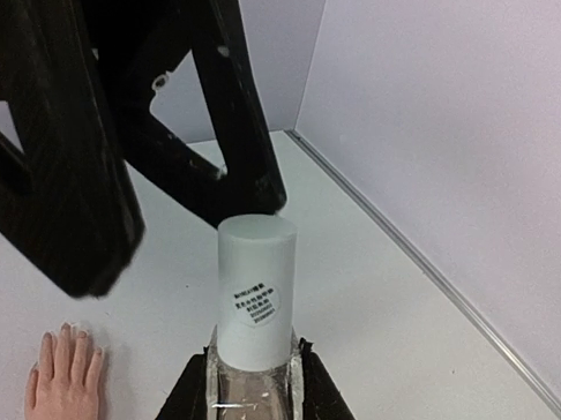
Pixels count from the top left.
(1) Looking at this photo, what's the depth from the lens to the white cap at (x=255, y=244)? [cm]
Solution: 7.6 cm.
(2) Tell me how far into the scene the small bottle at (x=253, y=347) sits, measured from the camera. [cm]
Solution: 7.4 cm.
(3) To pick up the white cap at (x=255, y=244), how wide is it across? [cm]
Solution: 1.5 cm.
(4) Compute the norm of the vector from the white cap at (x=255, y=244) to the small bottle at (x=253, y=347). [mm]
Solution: 22 mm.
